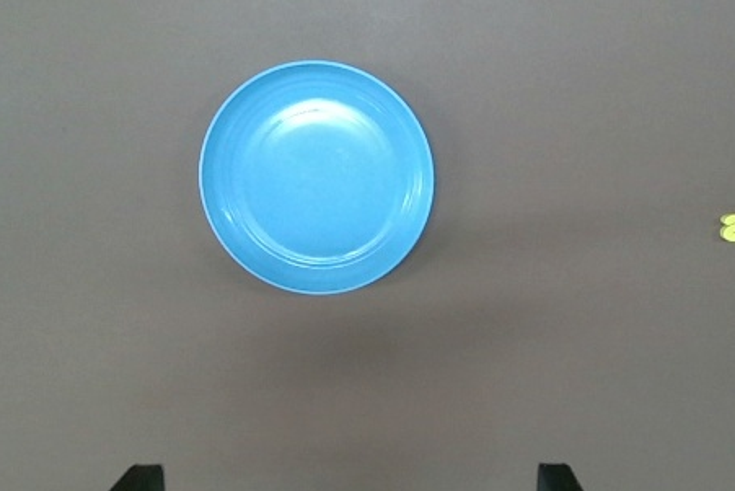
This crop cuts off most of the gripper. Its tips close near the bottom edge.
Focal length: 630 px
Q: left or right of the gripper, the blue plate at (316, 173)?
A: The side of the gripper that the blue plate at (316, 173) is on is the left.
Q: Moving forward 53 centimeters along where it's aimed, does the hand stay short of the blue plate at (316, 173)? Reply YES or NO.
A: NO
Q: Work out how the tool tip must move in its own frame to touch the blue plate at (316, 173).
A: The hand-frame displacement from the fingertips to the blue plate at (316, 173) is 5.6 centimeters to the left, 8.4 centimeters up and 39.0 centimeters forward.
